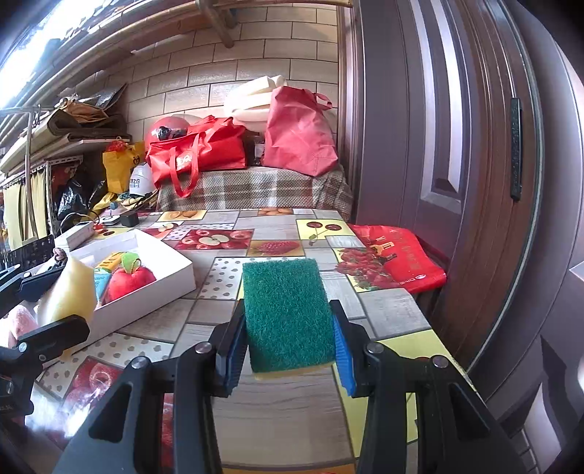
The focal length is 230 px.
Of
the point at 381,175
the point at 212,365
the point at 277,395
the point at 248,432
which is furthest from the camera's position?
the point at 381,175

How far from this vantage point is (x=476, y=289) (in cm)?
25.2

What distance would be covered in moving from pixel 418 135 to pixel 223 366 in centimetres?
81.1

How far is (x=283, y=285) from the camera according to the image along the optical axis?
0.111 meters

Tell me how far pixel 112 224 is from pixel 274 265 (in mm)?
736

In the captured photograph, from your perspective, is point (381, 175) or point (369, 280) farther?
point (381, 175)

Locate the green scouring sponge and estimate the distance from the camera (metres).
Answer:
(287, 310), 0.102 metres

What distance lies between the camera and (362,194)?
742mm

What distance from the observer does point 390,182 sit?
0.722m

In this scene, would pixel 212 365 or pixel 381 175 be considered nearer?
pixel 212 365

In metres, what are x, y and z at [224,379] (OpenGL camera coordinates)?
(-0.022, -0.045, -0.065)

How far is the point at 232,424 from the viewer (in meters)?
0.126

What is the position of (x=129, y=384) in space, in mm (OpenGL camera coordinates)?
(-54, -47, -51)

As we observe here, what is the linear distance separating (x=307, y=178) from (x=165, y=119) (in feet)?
2.360

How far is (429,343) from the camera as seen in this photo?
0.632 ft

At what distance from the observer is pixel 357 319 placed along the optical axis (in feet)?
0.795

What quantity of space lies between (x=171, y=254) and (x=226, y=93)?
1.004m

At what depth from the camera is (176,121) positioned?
81.0 centimetres
